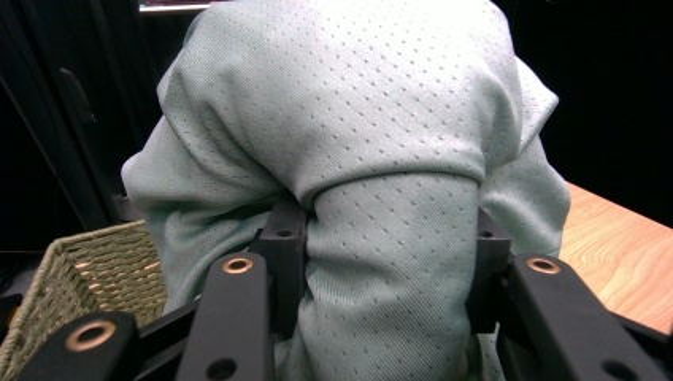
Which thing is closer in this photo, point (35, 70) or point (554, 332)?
point (554, 332)

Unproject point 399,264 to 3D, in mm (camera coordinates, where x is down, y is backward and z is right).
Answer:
(15, -69, 13)

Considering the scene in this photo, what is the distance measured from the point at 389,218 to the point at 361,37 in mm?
40

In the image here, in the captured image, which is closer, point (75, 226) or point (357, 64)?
point (357, 64)

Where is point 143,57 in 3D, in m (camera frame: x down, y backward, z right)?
(-0.636, -1.632, -0.922)

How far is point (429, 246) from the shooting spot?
0.07 metres

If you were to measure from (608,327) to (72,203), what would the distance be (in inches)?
57.30

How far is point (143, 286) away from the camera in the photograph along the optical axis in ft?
1.22

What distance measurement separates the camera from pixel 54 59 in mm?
1066

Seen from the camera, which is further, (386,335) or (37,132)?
(37,132)

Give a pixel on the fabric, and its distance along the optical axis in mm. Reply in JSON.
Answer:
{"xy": [349, 159], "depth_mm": 72}

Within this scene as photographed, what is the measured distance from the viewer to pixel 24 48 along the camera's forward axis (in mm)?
959

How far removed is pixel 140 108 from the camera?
1.75 meters

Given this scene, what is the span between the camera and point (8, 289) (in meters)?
1.20

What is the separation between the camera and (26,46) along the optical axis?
96.7 cm

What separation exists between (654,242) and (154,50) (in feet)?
6.22

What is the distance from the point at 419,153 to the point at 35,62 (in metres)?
1.35

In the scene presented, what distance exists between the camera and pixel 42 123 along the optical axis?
103.2 centimetres
